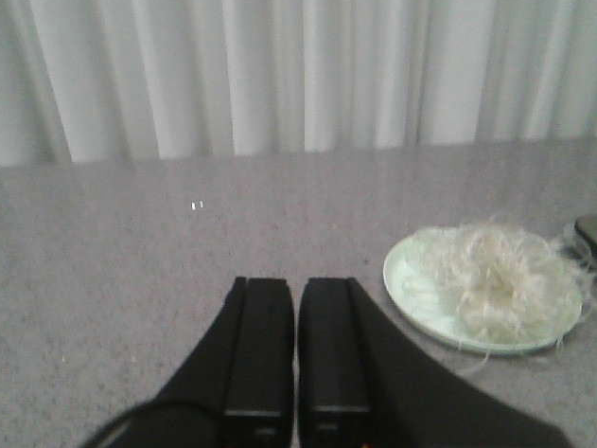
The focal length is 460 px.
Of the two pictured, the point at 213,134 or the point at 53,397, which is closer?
the point at 53,397

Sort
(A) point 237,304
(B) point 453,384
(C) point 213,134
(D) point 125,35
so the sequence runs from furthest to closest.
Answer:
(C) point 213,134
(D) point 125,35
(A) point 237,304
(B) point 453,384

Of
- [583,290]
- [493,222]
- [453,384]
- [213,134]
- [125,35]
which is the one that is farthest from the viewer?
[213,134]

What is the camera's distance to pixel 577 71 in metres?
0.785

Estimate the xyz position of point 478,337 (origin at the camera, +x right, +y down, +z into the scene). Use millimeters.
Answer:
(156, 98, 412)

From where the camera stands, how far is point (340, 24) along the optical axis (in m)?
0.727

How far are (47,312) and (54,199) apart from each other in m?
0.273

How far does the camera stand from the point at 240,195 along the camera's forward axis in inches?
27.25

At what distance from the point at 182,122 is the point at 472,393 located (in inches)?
31.09

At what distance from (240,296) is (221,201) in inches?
23.08

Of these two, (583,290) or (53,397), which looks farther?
(583,290)

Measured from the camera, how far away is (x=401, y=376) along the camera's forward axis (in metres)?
0.074

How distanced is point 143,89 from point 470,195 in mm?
546

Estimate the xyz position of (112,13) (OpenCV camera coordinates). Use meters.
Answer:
(-0.287, -0.323, 0.704)

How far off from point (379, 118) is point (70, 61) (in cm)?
51.8

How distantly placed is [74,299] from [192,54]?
1.421ft

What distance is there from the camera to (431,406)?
0.067 metres

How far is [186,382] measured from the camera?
0.246 feet

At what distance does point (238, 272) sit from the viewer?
0.535 meters

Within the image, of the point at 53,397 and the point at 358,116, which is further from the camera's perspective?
the point at 358,116

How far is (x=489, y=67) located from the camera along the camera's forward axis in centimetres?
76.9

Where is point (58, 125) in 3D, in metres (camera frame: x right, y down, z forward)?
(-0.418, -0.171, 0.805)

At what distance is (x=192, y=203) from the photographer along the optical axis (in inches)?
26.73
